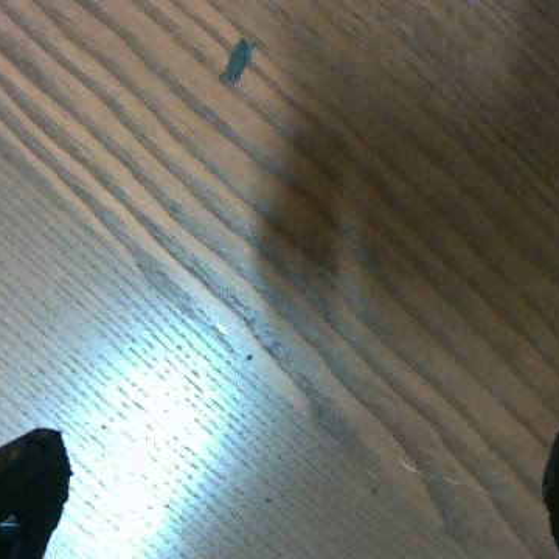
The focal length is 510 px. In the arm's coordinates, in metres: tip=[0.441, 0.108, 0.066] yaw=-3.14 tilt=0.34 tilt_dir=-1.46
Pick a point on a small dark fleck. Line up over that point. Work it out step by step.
Small dark fleck: at (243, 48)
Where the gripper would land: (302, 350)
Error right in the image ≈ -0.021 m
Error up in the image ≈ 0.100 m
Image right, in the arm's axes = (cos(yaw), sin(yaw)) = (cos(-3.14), sin(-3.14)) = (-1.000, -0.002)
Image up, in the arm's axes = (-sin(yaw), cos(yaw)) = (0.002, -1.000)
Move = error right * image right + error up * image up = -0.021 * (-1.000, -0.002) + 0.100 * (0.002, -1.000) = (0.021, -0.100) m
New position = tip + move = (0.441, 0.108) + (0.021, -0.100) = (0.462, 0.008) m
Distance to move = sqrt(0.021^2 + (-0.100)^2) = 0.102 m
Lined up to begin with (within 0.02 m)? 0.102 >= 0.02, so no
